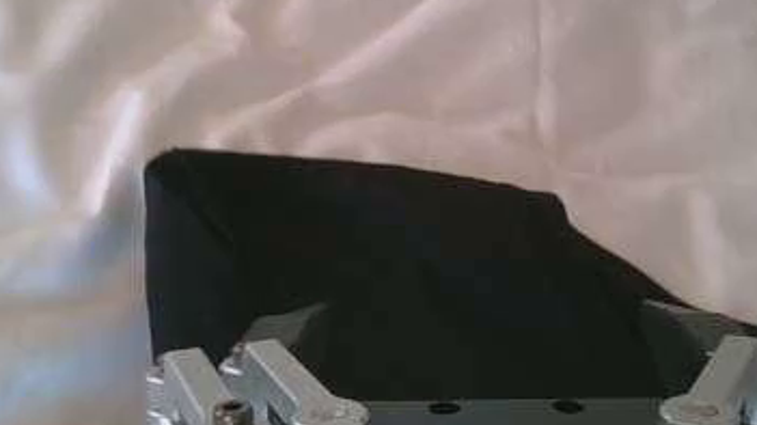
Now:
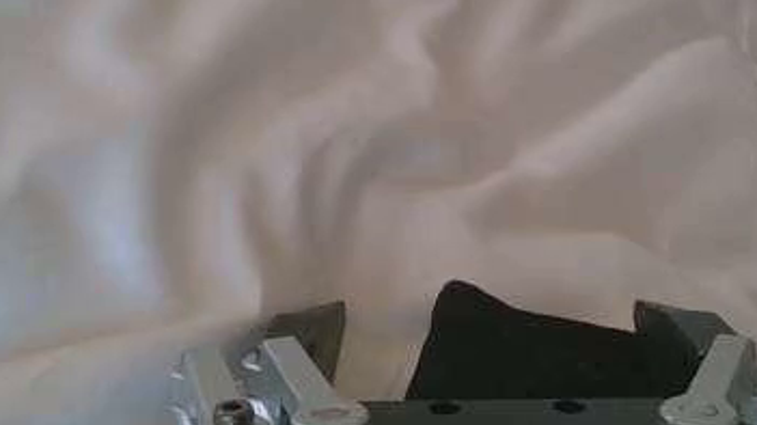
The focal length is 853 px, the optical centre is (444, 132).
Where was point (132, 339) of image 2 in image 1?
[45, 224]
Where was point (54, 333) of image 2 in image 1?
out of view
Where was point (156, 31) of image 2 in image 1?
[26, 51]
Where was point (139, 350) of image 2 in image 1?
[50, 228]
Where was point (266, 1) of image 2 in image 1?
[104, 13]
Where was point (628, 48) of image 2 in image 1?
out of view
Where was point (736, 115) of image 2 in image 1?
[510, 10]
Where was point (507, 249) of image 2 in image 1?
[299, 135]
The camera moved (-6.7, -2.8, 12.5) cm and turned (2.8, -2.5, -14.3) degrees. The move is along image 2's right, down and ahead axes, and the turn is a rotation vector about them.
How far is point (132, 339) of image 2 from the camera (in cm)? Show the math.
In image 1: (45, 224)
Lens distortion: small
With the camera's turn undone = (45, 224) rotated by (-2.8, 2.5, 14.3) degrees = (73, 168)
Disparity in y = 168 − 339 = -171 px
Pixels from centre = 168 − 132 = 36 px
Depth = (focal length × move down − pixels from centre × move ahead) ÷ disparity = (853 × (-2.8) − 36 × 12.5) ÷ (-171) = (-2388.4 − 450) ÷ (-171) = -2838.4 ÷ (-171) = 16.6 cm
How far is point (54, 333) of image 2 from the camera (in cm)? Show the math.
In image 1: out of view, so can't triangulate
Estimated depth ≈ 16.4 cm
